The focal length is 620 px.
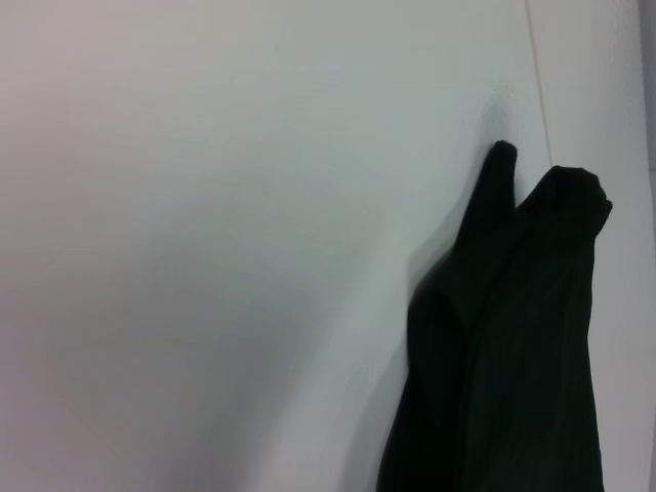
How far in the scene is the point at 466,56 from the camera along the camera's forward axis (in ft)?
0.87

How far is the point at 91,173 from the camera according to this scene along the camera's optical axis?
0.351 ft

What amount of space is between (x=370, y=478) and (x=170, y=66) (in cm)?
13.6

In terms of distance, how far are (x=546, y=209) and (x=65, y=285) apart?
24.1 cm

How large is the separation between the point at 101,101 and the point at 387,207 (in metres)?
0.11

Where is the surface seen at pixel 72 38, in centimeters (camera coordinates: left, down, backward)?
(4.1, -3.5, -10.4)

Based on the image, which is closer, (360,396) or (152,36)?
(152,36)

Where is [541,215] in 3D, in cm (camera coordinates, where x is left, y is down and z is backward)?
(-10.1, -1.5, -28.8)

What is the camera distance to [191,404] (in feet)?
0.42

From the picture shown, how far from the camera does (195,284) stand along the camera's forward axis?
0.13 meters

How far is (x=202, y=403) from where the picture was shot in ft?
0.43

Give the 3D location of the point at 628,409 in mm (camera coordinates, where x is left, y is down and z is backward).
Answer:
(-355, 185, -726)

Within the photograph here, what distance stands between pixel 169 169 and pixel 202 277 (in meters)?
0.02

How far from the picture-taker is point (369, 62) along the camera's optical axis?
191 mm

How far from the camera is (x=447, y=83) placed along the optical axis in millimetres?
248

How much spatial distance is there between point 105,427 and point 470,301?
15.6 cm

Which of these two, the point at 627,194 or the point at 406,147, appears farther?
the point at 627,194

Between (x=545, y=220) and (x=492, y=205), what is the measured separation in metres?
0.03

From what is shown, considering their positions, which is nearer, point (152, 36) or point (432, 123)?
point (152, 36)

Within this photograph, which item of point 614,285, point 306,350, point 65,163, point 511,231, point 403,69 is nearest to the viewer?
point 65,163

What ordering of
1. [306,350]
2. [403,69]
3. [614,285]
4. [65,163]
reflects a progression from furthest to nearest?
[614,285] > [403,69] > [306,350] > [65,163]

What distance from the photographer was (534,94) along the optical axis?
0.36 m

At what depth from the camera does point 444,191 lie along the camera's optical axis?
0.25 metres
